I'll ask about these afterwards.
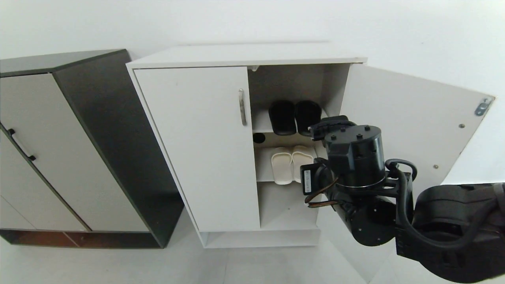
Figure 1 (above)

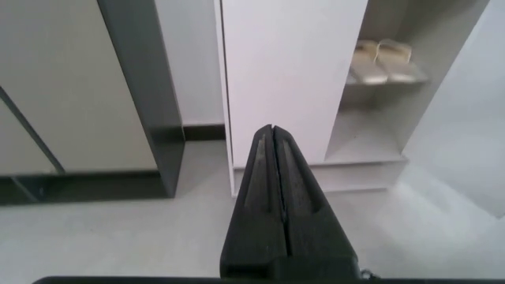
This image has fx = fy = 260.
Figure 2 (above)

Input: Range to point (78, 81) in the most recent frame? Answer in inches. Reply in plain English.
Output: Around 19.3 inches.
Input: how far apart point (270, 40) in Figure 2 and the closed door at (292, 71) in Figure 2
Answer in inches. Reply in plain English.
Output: That's roughly 2.9 inches.
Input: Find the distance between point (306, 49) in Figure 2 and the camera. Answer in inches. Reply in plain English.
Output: Estimated at 18.7 inches.
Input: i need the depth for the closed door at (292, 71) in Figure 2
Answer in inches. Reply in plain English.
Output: It's 19.7 inches away.
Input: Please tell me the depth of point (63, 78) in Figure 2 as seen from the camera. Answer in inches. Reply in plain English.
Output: 19.1 inches, roughly.
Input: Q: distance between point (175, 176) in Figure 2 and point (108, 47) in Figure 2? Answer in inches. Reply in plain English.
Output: It comes to 17.0 inches.
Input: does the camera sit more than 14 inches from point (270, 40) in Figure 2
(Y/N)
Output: Y
